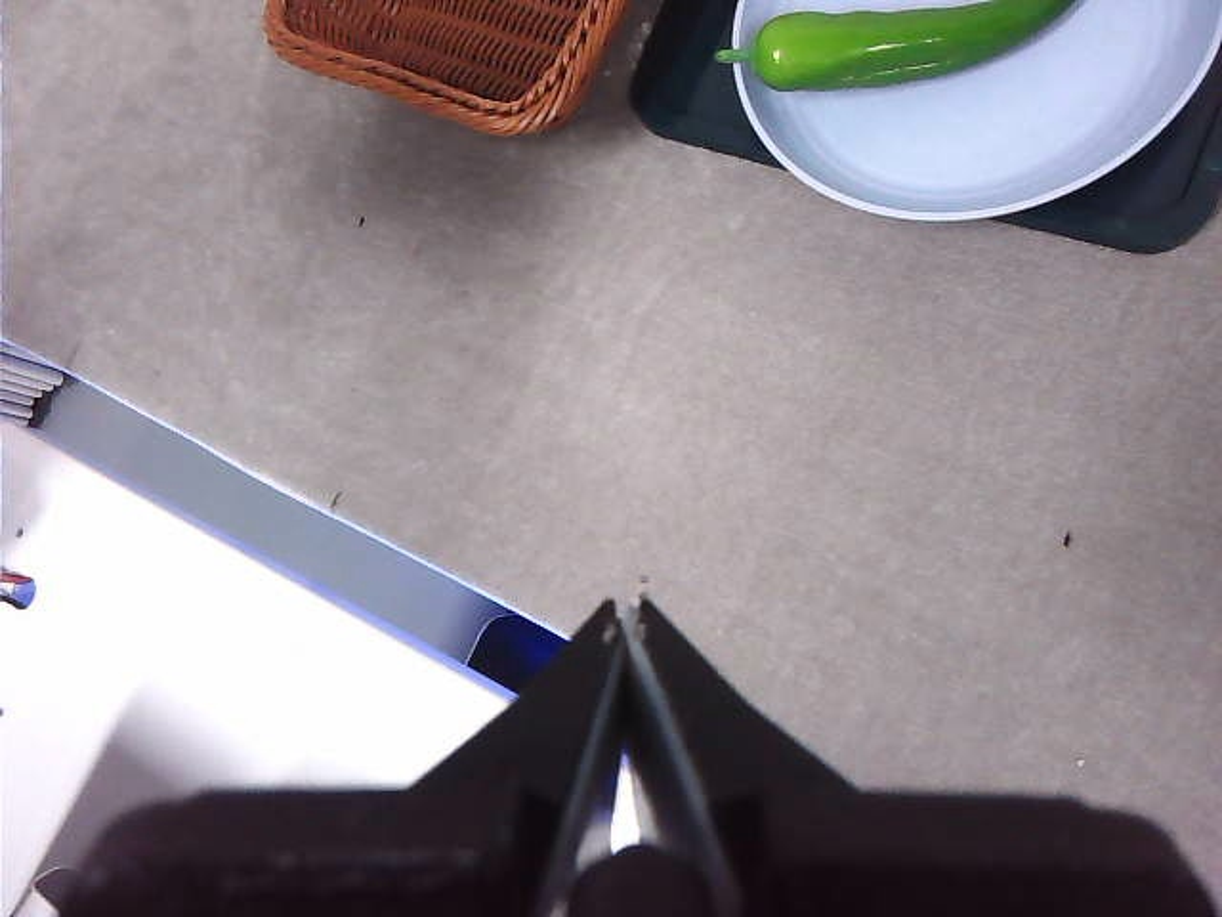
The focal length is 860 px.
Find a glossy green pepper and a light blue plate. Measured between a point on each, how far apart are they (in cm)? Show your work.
Glossy green pepper: at (894, 42), depth ≈ 36.8 cm
Light blue plate: at (995, 142), depth ≈ 37.7 cm
Offset in the image plane ≈ 6.1 cm
Depth offset = 37.7 - 36.8 = 0.9 cm
Total distance = √(offset in the image plane² + depth offset²) = √(6.1² + 0.9²) = 6.2 cm
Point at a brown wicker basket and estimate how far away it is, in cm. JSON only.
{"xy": [447, 58], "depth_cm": 47.8}
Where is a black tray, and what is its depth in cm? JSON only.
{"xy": [1127, 203], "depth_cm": 35.8}
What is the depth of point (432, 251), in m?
0.467
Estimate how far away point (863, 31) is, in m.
0.369
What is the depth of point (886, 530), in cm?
36.6
